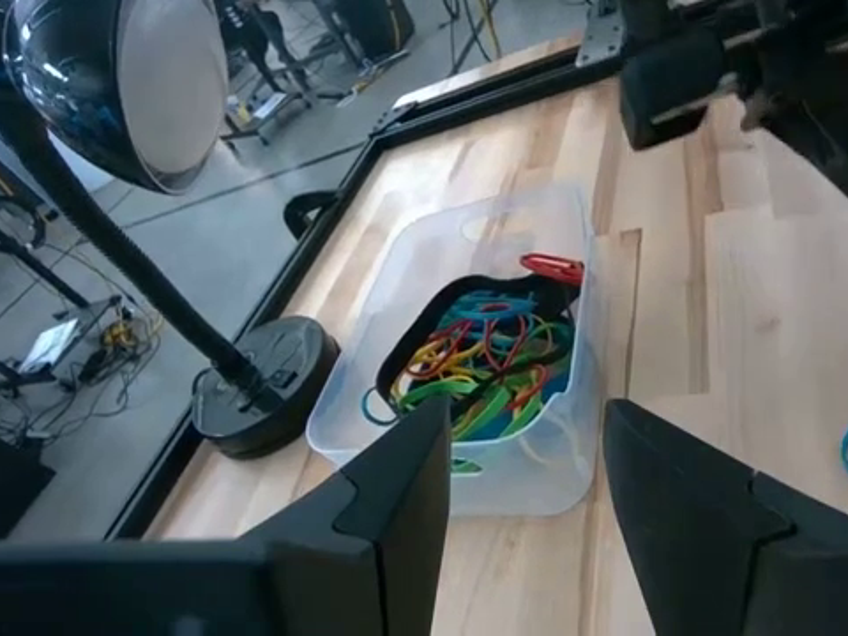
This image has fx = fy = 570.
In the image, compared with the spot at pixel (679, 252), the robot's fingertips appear lower.
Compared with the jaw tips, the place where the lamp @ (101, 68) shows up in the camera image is higher.
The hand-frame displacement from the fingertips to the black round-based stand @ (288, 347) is 16.4 cm to the left, 12.2 cm down and 33.5 cm forward.
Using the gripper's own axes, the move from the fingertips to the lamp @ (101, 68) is 18.3 cm to the left, 7.7 cm up and 18.7 cm forward.
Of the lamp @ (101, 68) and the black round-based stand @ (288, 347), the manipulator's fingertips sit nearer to the lamp.
